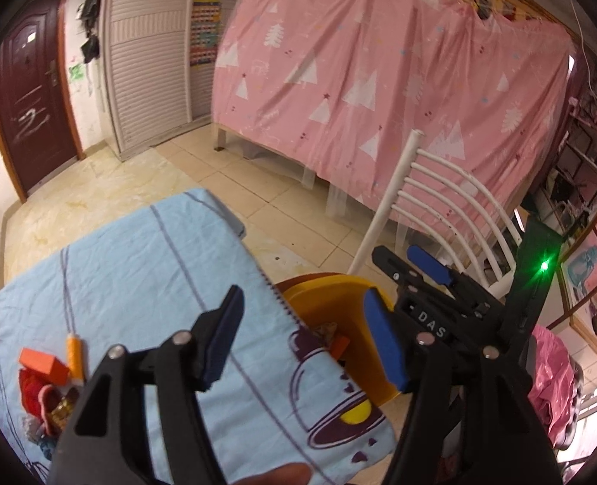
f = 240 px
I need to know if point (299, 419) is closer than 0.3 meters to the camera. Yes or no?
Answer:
yes
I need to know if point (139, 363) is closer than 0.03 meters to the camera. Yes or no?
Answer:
no
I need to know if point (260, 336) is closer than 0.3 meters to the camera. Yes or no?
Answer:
yes
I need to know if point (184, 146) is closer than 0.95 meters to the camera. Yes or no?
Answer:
no
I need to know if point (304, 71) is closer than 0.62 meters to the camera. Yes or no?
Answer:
no
